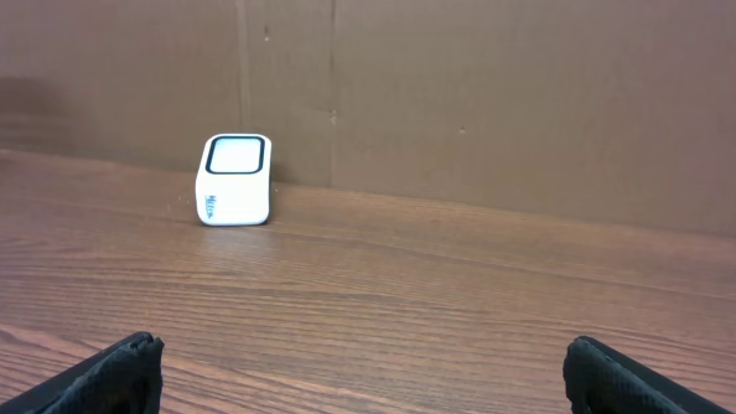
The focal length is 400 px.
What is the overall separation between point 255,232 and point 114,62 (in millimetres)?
400

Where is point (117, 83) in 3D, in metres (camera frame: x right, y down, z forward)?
(-0.413, -0.203, 0.663)

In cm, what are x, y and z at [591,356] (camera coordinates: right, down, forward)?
(4.7, 3.2, 8.4)

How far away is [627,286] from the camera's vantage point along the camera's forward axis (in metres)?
0.45

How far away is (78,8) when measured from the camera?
62.5cm

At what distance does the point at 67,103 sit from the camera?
69.8 centimetres

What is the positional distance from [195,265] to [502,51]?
18.26 inches

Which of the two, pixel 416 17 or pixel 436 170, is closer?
pixel 416 17

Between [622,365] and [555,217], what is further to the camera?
[555,217]

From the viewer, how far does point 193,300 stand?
1.276 ft

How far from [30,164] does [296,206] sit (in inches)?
18.88

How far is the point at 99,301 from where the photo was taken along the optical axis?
380 millimetres

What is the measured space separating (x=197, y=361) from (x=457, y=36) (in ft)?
1.58

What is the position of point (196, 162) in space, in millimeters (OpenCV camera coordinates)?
(-294, -75, 691)

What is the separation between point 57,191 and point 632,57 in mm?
813

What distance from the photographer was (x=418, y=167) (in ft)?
2.02

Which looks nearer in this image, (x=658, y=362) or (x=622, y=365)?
(x=622, y=365)

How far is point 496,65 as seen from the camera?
0.54 metres

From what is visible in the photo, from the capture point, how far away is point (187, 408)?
0.932 ft

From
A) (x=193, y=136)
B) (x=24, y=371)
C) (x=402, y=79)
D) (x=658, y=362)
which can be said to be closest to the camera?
(x=24, y=371)

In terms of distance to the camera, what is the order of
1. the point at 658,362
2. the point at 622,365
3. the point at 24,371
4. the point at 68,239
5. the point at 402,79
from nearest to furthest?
the point at 622,365, the point at 24,371, the point at 658,362, the point at 68,239, the point at 402,79

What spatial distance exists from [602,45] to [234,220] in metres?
0.52

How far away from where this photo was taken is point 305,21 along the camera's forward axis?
1.846ft
